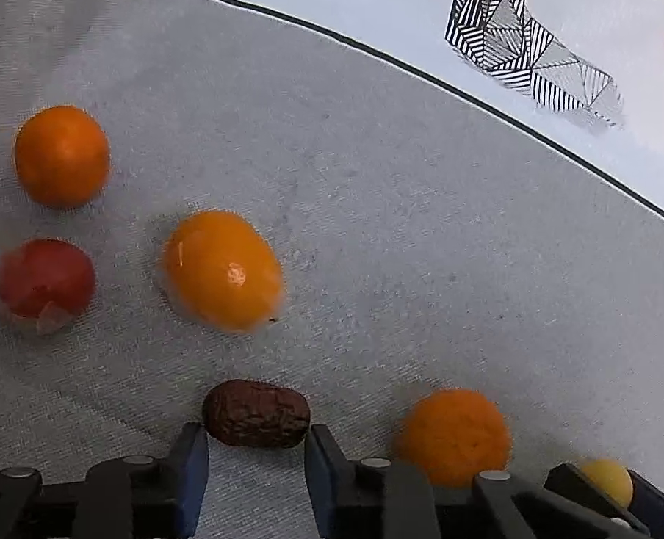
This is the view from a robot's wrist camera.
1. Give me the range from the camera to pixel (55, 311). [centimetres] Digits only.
15.8
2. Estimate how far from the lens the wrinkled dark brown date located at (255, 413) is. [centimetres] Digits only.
16.3
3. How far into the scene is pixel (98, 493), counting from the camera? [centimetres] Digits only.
8.0
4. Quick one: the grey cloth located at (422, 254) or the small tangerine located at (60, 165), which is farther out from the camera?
grey cloth
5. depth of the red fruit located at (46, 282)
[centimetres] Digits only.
15.5
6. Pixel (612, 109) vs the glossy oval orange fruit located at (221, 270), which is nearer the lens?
glossy oval orange fruit located at (221, 270)
